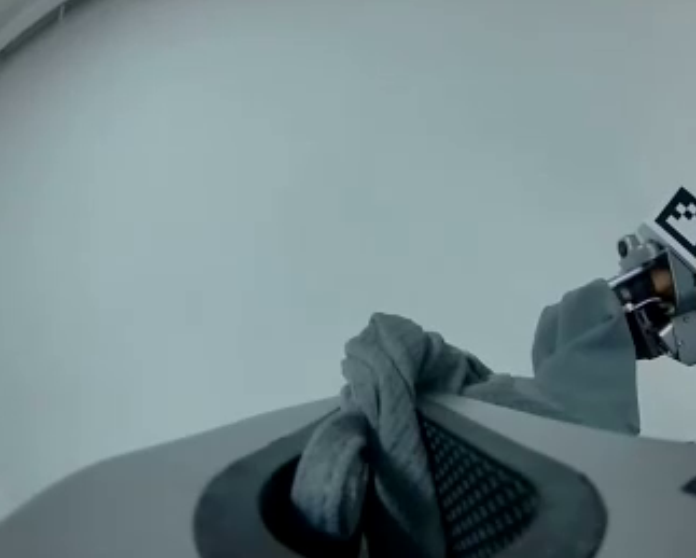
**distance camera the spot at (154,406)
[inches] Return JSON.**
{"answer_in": 37.1}

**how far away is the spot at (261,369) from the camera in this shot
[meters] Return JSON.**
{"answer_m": 0.872}

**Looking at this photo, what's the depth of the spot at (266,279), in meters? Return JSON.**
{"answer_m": 0.866}

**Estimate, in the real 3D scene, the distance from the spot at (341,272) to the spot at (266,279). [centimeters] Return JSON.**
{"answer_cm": 20.7}

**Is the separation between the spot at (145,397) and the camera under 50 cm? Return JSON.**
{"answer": false}

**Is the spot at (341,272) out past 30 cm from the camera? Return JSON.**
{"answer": true}

